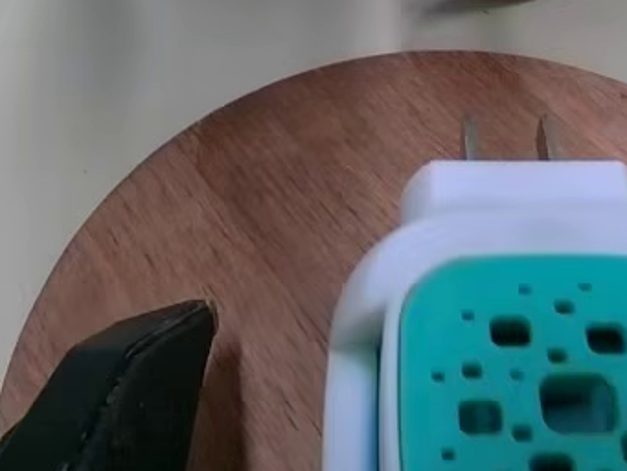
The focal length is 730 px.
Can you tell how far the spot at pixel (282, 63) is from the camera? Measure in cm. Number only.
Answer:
15.8
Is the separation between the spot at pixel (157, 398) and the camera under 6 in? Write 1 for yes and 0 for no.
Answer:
1
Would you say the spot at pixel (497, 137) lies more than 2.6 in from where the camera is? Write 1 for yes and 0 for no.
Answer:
1
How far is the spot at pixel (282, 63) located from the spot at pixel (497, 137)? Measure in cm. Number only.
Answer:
5.2
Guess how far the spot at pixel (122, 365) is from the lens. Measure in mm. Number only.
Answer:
76
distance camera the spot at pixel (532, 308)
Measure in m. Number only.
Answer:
0.074
